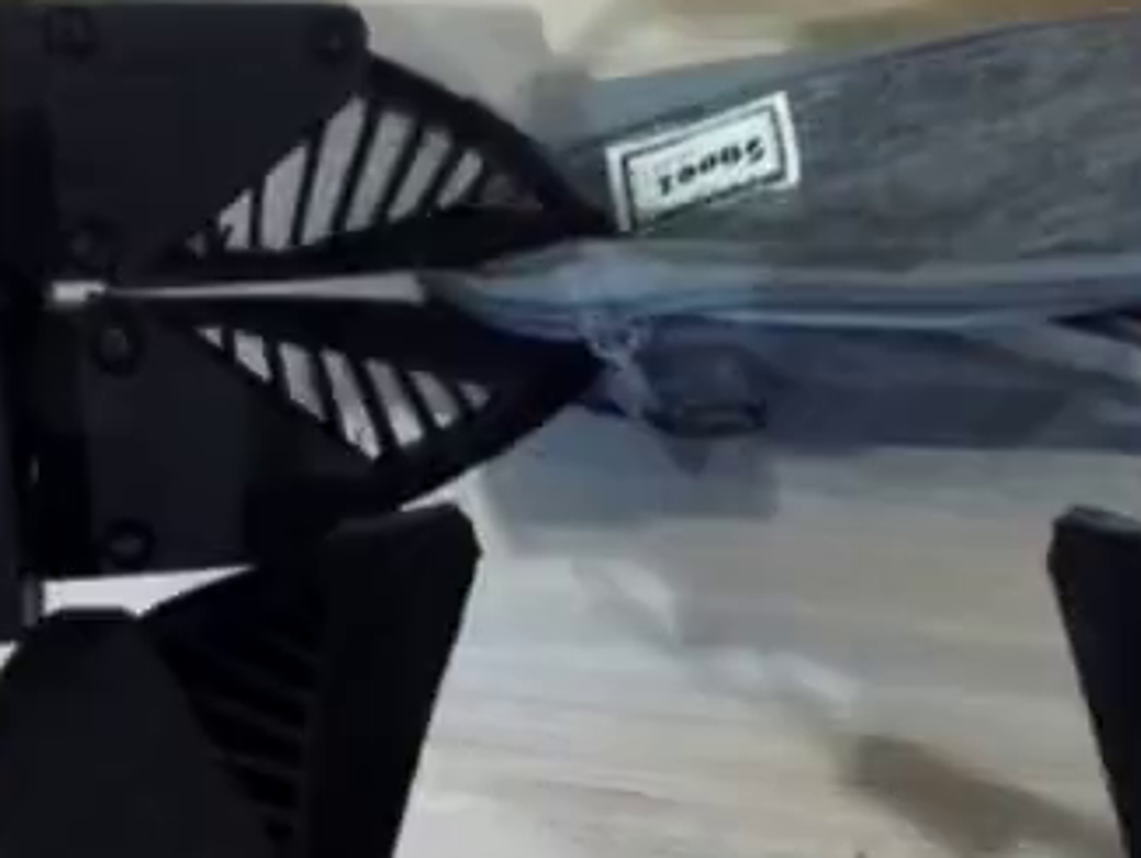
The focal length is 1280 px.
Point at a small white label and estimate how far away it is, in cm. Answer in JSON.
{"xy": [712, 159], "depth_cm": 24.2}
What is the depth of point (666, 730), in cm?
32.8
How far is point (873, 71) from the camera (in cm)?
24.3
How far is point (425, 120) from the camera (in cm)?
21.3
